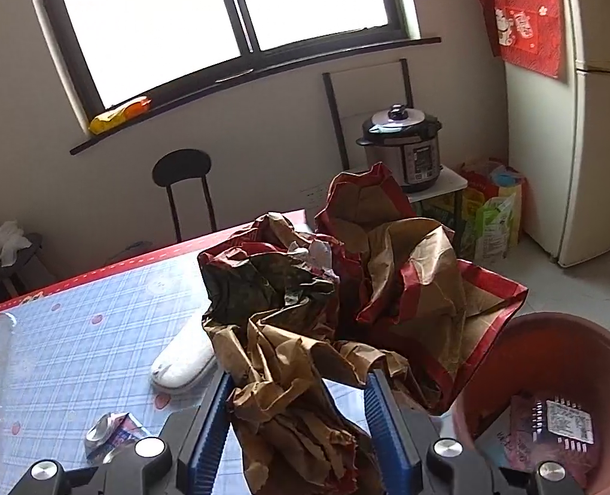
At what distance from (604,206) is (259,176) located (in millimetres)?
1494

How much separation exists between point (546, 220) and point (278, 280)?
64.26 inches

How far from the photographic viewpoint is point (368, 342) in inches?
5.66

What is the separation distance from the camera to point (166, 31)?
125.2 centimetres

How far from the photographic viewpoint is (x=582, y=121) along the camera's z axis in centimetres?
97.0

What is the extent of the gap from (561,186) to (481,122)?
52.0 cm

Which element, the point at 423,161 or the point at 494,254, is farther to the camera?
the point at 494,254

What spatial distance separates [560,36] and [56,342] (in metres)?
1.663

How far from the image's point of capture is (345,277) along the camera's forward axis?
0.497 feet

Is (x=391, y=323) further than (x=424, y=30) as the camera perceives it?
No

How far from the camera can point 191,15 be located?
1.244m

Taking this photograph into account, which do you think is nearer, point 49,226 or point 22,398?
point 22,398

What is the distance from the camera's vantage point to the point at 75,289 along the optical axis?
0.697 m

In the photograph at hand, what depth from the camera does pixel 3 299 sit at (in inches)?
45.88

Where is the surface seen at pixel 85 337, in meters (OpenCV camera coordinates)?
(-0.386, 0.150, 0.550)

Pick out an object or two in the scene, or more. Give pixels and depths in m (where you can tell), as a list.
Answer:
- pressure cooker [402, 144]: 1.154 m
- black stool [182, 168]: 1.242 m
- fridge [597, 126]
- crushed can [112, 434]: 0.358 m

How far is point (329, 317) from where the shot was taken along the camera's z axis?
0.137 meters

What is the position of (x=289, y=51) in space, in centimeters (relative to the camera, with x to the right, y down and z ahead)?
(-6.1, -83.1, 139.7)
